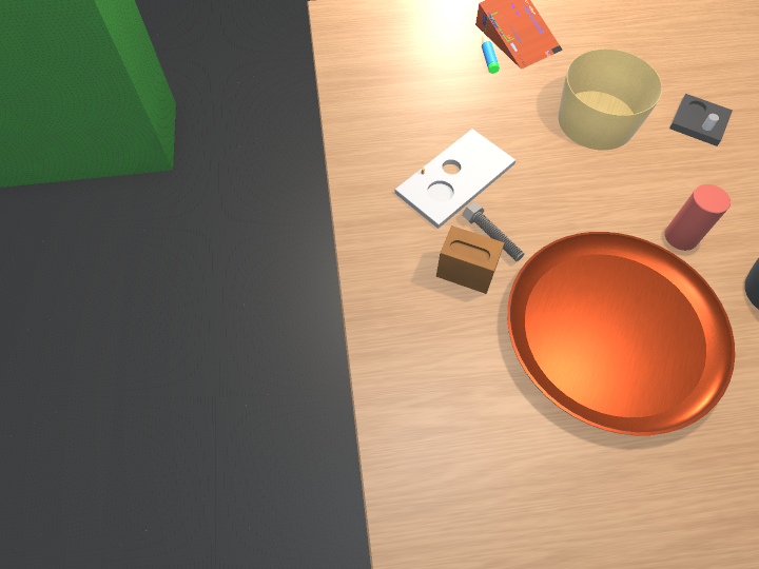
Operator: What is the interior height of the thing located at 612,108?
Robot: approx. 3 inches
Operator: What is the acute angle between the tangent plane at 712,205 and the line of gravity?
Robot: approx. 88°
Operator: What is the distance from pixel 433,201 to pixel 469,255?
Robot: approx. 5 inches
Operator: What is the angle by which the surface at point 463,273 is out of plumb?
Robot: approx. 0°
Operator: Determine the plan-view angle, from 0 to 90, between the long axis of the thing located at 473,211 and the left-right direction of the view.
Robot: approx. 52°
